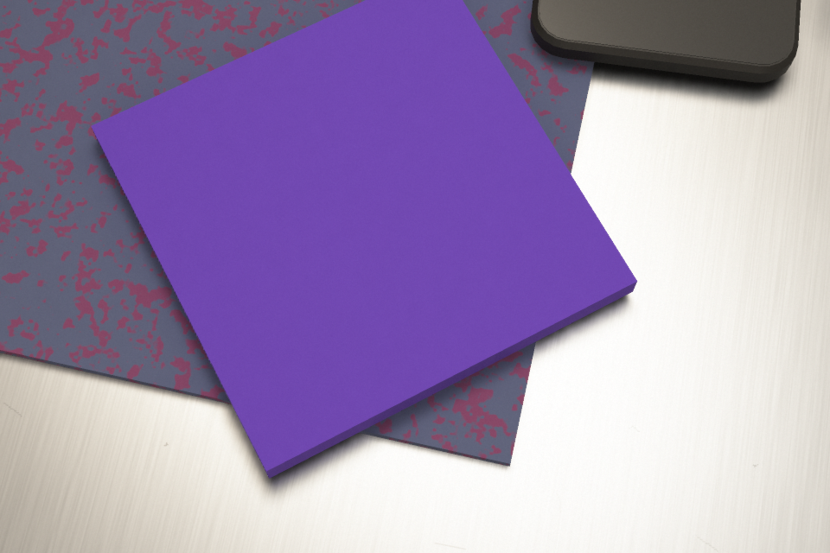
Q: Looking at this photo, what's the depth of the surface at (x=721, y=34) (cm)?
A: 40.4
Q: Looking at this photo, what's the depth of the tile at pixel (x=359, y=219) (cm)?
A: 38.4
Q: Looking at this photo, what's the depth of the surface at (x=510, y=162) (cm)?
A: 39.0
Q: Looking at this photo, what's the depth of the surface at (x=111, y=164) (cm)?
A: 38.9
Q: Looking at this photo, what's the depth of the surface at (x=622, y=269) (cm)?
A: 38.0
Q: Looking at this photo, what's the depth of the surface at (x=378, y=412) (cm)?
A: 36.7
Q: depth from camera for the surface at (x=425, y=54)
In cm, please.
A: 40.1
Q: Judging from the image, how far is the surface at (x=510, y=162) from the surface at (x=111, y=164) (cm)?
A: 10.4
